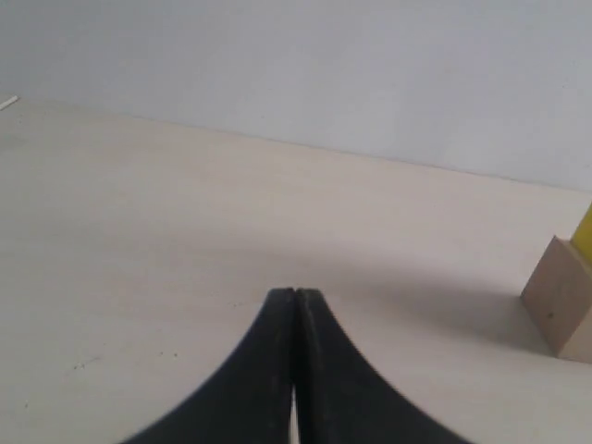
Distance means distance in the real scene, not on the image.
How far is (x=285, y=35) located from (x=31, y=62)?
1.160ft

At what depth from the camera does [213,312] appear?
37.1 cm

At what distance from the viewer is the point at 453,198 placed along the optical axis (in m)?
0.628

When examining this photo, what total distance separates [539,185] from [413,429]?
2.486 ft

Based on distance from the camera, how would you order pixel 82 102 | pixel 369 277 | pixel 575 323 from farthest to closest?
pixel 82 102
pixel 369 277
pixel 575 323

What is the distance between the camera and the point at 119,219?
456mm

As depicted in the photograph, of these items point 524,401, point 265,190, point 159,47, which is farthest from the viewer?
point 159,47

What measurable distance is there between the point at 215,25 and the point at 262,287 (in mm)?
377

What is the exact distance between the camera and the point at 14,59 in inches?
25.05

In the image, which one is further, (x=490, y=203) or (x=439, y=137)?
(x=439, y=137)

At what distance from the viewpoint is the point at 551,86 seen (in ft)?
2.106

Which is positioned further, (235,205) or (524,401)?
(235,205)

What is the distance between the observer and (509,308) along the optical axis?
443 mm

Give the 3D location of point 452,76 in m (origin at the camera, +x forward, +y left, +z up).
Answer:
(0.637, -0.220, 0.174)

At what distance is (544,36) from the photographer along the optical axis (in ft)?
1.993

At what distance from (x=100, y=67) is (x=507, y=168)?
62.0cm

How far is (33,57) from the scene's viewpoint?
63.4cm

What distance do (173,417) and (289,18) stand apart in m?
0.602

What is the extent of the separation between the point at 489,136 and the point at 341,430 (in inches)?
27.41

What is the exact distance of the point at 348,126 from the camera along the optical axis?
678 millimetres

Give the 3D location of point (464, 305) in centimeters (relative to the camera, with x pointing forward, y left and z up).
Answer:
(43.6, -16.2, -9.9)

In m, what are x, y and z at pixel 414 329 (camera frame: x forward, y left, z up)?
(0.396, -0.104, -0.111)

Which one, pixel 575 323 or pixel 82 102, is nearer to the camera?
pixel 575 323
